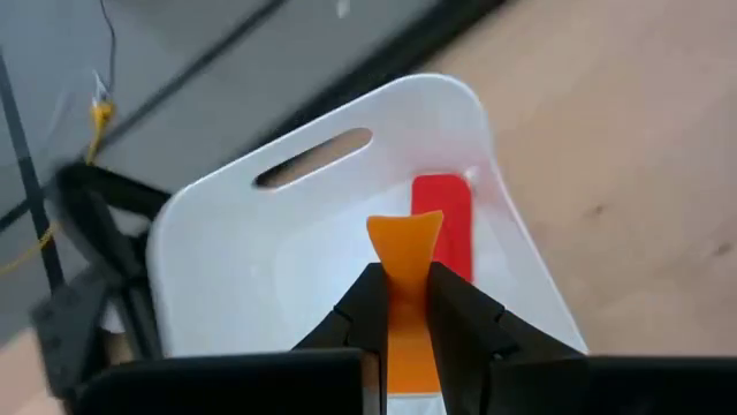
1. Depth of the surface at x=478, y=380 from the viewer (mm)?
67
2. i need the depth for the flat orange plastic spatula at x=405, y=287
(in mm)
98
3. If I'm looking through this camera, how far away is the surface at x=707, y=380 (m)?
0.035
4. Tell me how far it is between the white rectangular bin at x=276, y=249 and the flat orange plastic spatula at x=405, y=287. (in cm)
14.0
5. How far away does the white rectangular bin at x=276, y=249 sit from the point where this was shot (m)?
0.221
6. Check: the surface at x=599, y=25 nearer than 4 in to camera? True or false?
false
